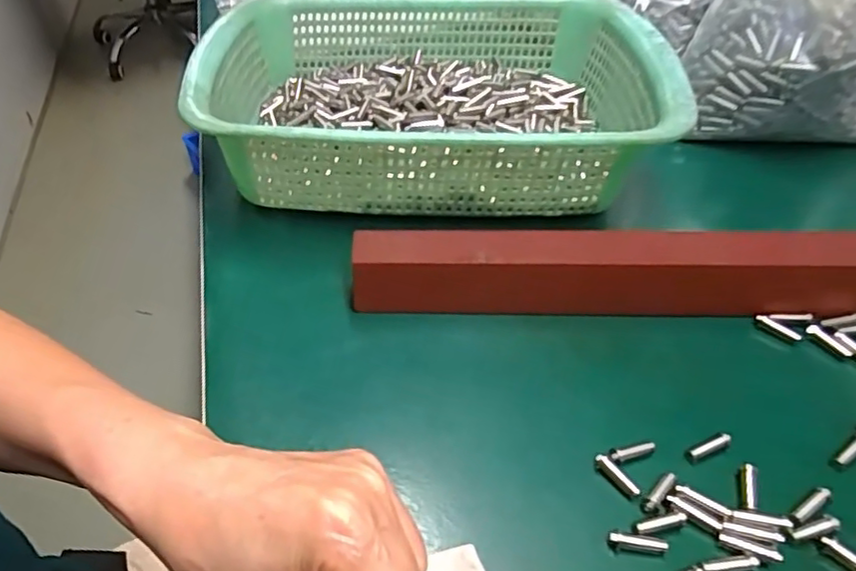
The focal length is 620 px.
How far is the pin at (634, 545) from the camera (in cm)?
24.2
